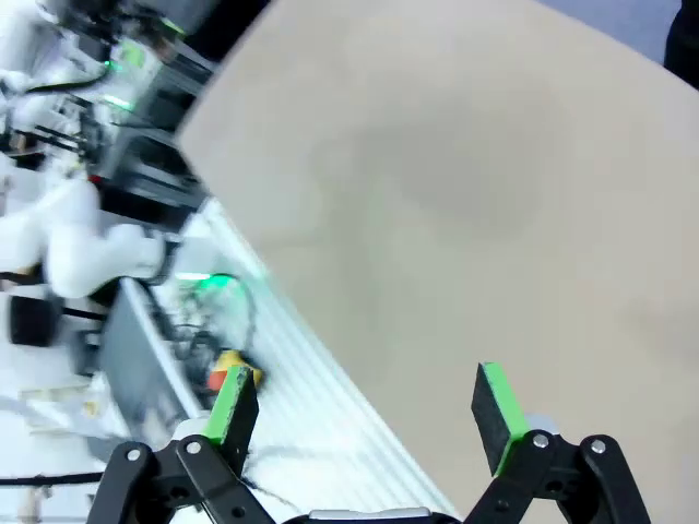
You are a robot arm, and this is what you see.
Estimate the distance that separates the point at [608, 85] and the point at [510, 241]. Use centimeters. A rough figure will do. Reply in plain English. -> Taking depth into account, the point at [608, 85] and the point at [510, 241] are 24 centimeters apart.
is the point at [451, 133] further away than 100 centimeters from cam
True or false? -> false
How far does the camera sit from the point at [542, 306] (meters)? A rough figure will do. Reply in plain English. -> From the lens, the point at [542, 306] is about 0.40 meters away.
